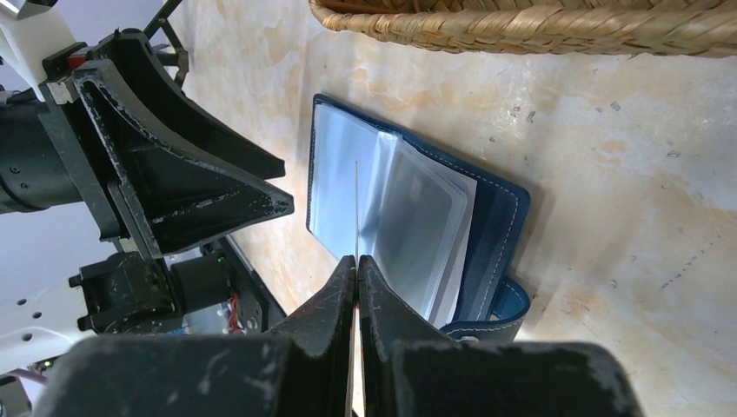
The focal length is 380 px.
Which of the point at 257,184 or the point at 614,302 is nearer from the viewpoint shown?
the point at 614,302

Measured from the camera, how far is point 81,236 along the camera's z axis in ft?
2.09

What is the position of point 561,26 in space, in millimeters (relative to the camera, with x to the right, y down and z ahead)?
(37, -36, 72)

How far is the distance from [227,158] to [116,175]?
0.07m

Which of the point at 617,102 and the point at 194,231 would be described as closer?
the point at 617,102

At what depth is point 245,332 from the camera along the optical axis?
46.1 centimetres

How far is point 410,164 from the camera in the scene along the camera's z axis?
0.592ft

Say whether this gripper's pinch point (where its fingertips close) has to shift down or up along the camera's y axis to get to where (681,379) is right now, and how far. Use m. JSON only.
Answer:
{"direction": "down", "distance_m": 0.034}

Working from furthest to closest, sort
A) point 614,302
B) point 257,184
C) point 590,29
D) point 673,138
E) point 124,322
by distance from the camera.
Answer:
point 124,322, point 257,184, point 614,302, point 673,138, point 590,29

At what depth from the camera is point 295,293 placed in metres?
0.35

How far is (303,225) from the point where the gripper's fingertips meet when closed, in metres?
0.17

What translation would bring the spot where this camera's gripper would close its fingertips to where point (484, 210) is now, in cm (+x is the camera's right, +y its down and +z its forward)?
(5.2, -2.1, 0.8)

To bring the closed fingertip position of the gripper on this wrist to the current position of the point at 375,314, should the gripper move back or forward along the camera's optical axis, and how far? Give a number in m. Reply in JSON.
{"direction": "back", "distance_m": 0.061}

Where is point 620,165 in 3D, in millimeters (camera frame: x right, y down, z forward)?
(83, -15, 122)

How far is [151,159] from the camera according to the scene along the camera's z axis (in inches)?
7.56

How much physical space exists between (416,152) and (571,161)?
68 mm

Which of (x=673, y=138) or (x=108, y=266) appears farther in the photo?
(x=108, y=266)

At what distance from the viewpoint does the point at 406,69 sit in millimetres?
186

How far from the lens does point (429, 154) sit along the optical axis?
0.18 m

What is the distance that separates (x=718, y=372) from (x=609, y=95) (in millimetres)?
91

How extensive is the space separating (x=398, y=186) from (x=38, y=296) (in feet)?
1.23

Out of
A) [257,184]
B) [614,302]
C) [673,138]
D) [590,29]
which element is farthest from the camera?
[257,184]

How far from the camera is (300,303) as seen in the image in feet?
1.13

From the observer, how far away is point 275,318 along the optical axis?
39.2cm

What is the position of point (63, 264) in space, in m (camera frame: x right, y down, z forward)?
(-0.525, 0.092, 0.639)

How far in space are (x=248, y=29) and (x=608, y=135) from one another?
0.29 meters

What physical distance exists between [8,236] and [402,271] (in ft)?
2.25
